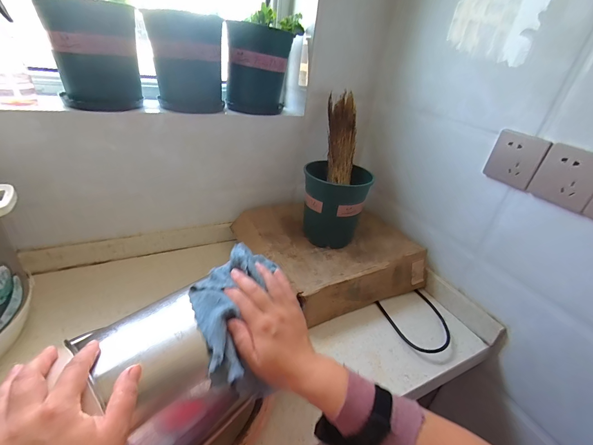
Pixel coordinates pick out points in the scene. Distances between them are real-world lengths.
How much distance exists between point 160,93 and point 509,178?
727mm

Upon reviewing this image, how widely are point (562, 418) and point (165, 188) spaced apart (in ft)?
3.055

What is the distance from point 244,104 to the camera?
0.721 metres

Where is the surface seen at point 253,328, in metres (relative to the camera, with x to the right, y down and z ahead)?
(-0.052, 0.129, 0.361)

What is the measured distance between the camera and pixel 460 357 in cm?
58.3

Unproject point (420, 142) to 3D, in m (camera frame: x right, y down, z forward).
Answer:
(0.298, -0.193, 0.709)

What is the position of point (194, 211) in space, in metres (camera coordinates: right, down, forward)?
(-0.262, -0.028, 0.758)

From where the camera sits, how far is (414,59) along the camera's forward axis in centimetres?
69.9

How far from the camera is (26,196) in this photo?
594 mm

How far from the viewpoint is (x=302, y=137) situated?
78.1cm

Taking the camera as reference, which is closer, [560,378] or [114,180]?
[560,378]

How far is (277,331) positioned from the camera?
0.361 metres

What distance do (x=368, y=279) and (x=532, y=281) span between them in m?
0.290

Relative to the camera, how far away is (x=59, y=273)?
0.637 m

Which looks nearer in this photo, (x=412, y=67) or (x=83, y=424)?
(x=83, y=424)

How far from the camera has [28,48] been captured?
52.0 cm

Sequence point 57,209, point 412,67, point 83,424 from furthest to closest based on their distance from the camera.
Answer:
point 412,67 → point 57,209 → point 83,424

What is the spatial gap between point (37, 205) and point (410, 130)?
844mm

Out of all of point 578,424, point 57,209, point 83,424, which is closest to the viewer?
point 83,424

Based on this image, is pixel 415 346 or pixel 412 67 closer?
pixel 415 346

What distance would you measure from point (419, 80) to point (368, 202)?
0.334m

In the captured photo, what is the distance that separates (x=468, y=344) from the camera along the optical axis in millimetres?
606

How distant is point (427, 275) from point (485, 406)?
0.289 meters
